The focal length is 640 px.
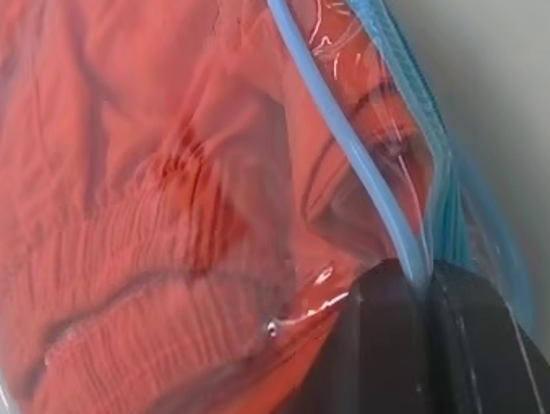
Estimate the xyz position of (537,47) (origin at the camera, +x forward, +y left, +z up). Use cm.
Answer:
(11.1, -4.7, 2.9)

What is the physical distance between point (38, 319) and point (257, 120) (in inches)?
2.66

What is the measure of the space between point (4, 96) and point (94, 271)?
0.194 feet

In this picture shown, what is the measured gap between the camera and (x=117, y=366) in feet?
0.42

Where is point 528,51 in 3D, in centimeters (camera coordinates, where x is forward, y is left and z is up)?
(11.2, -4.6, 2.8)

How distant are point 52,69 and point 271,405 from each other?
3.61 inches

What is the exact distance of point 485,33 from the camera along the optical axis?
118mm

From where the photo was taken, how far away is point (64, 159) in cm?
14.8

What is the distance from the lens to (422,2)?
0.13 m

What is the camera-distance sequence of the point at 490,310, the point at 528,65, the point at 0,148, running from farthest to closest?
the point at 0,148 → the point at 528,65 → the point at 490,310

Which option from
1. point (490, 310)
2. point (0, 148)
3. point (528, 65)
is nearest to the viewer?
point (490, 310)

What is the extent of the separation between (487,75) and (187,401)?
0.268 feet

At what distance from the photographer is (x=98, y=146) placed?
142 mm

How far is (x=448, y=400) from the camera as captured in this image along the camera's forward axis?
0.213ft

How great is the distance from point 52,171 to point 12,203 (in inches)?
0.63

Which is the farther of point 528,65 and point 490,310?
point 528,65

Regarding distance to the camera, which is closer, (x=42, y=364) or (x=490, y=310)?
(x=490, y=310)

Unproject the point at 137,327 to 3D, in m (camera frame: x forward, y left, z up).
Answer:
(0.127, 0.026, -0.023)

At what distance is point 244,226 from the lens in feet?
0.38

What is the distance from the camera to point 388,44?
10.8 centimetres

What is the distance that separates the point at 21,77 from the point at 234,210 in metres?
0.08

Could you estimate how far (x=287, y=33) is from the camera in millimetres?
112
